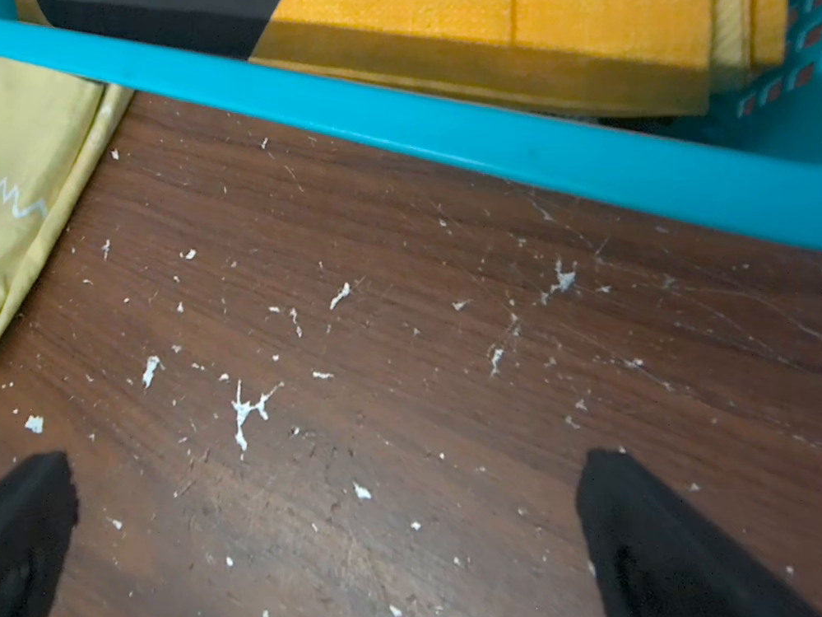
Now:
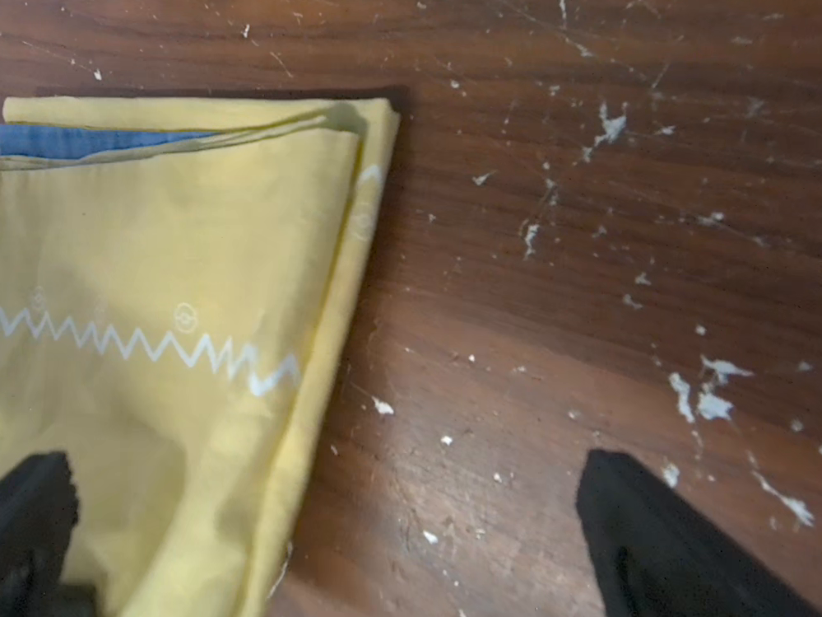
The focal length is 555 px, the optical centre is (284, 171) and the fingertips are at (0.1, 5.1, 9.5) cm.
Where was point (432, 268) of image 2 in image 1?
[413, 374]
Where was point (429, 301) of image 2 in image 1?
[409, 404]
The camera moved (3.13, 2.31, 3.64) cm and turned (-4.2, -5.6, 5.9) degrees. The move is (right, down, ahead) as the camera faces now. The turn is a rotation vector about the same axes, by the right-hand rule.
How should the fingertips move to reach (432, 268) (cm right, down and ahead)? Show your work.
In image 1: (413, 374)
Lens distortion: small
With the camera's turn undone = (413, 374) rotated by (4.2, 5.6, -5.9) degrees = (486, 317)
Shift in x = 486 − 432 = 54 px
Pixels from centre = 486 − 284 = 202 px
Depth = (focal length × move right − pixels from centre × move ahead) ÷ shift = (555 × 3.13 − 202 × 3.64) ÷ 54 = (1737.15 − 735.28) ÷ 54 = 1001.87 ÷ 54 = 18.6 cm
Right of the camera ≈ 4.9 cm
Down from the camera ≈ 3.0 cm
Offset = (right, down, depth) − fingertips = (4.9, 3.0, 18.6) − (0.1, 5.1, 9.5) = (4.8, -2.1, 9.1) cm
Would closing now pinch that exact spot? no
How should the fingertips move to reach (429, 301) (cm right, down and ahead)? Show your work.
In image 1: (409, 404)
Lens distortion: small
With the camera's turn undone = (409, 404) rotated by (4.2, 5.6, -5.9) degrees = (485, 347)
Shift in x = 485 − 429 = 56 px
Pixels from centre = 485 − 284 = 201 px
Depth = (focal length × move right − pixels from centre × move ahead) ÷ shift = (555 × 3.13 − 201 × 3.64) ÷ 56 = (1737.15 − 731.64) ÷ 56 = 1005.51 ÷ 56 = 18.0 cm
Right of the camera ≈ 4.7 cm
Down from the camera ≈ 4.0 cm
Offset = (right, down, depth) − fingertips = (4.7, 4.0, 18.0) − (0.1, 5.1, 9.5) = (4.6, -1.1, 8.5) cm
Would closing now pinch that exact spot? no
